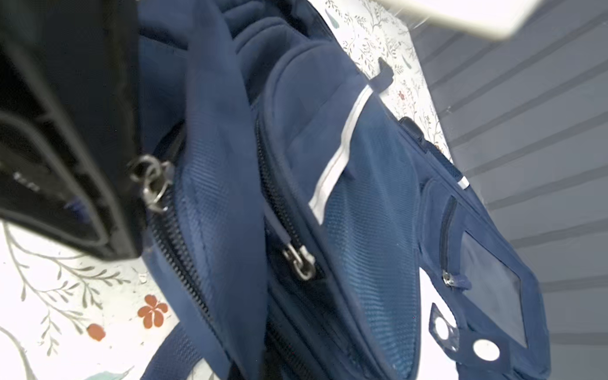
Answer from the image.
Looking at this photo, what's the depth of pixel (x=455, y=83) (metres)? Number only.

0.571

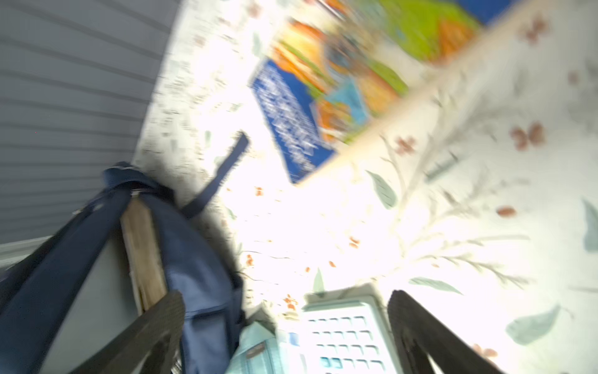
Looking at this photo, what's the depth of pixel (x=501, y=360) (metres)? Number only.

0.133

